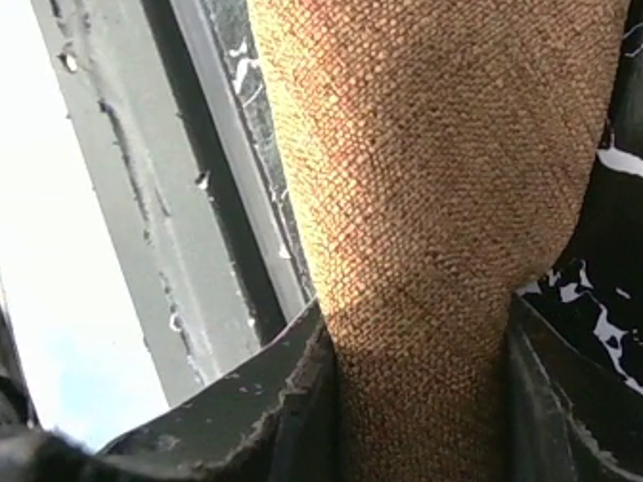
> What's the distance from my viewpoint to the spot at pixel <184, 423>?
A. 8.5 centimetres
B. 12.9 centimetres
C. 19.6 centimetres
A. 8.5 centimetres
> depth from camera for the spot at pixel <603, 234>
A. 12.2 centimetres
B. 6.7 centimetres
A. 12.2 centimetres
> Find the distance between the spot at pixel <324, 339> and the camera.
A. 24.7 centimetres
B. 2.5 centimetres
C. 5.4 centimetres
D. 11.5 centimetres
D. 11.5 centimetres
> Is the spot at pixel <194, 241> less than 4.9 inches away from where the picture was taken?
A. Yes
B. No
B. No
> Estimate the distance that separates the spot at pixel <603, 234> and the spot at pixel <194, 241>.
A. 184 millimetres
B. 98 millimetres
A. 184 millimetres
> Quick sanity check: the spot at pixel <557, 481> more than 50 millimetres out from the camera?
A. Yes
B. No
A. Yes
